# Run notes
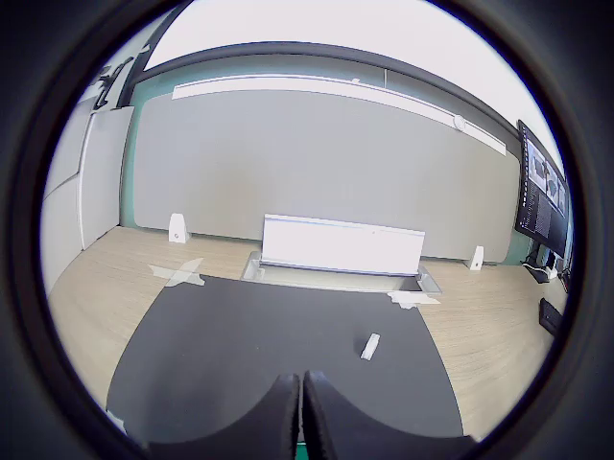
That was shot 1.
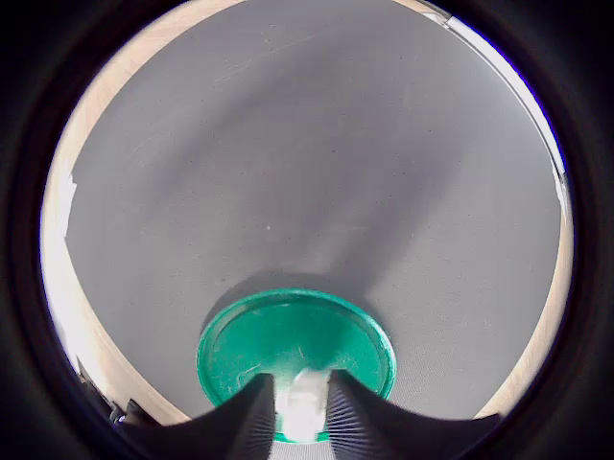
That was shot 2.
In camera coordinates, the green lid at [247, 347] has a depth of 10 centimetres.
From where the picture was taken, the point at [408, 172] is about 11 centimetres away.
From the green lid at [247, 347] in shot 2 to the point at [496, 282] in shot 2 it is 13 centimetres.
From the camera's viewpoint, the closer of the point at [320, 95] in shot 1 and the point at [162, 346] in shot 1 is the point at [162, 346] in shot 1.
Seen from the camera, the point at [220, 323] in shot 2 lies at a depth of 10 centimetres.
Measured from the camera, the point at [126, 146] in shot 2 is 10 centimetres away.
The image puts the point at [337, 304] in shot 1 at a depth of 38 centimetres.
